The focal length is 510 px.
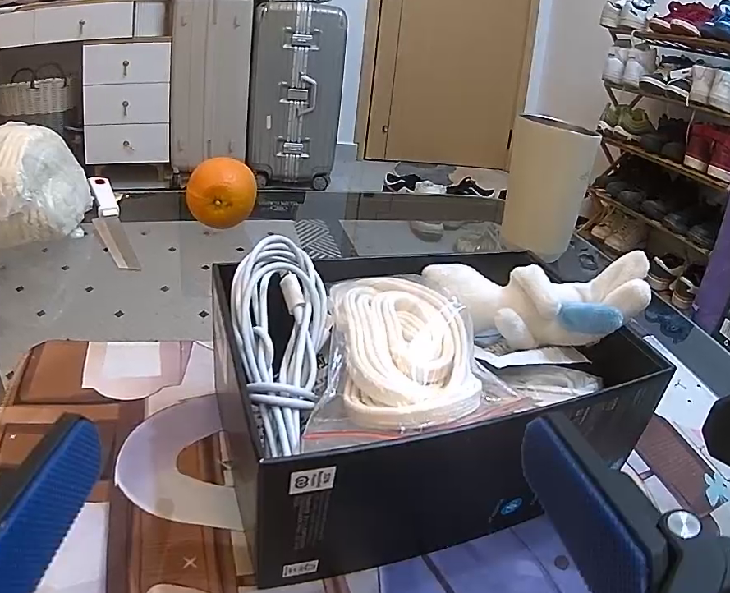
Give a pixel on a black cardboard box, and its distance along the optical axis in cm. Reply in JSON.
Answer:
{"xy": [399, 505], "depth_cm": 15.3}

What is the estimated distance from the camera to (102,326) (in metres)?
0.284

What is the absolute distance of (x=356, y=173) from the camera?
7.392 ft

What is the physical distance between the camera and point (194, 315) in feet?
1.028

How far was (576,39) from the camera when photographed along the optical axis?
2.111 metres

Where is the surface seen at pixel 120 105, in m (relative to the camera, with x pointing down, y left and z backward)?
(-0.713, 0.906, -1.629)

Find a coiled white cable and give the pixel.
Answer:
[280, 333]

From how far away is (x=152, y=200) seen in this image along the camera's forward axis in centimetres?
48.2

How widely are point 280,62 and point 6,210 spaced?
1.583 metres

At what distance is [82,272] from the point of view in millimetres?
337

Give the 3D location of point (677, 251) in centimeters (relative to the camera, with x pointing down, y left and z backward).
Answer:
(-14.0, -110.5, -152.3)

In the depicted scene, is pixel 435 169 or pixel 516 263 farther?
pixel 435 169

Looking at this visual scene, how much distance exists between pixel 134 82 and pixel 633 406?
1.902 metres

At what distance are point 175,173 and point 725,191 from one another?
77.05 inches

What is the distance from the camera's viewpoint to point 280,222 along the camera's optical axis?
18.74 inches

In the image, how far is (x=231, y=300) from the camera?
0.196 metres

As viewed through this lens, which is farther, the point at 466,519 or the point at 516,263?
the point at 516,263

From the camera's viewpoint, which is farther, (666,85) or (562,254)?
(666,85)

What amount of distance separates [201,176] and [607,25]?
1820 millimetres
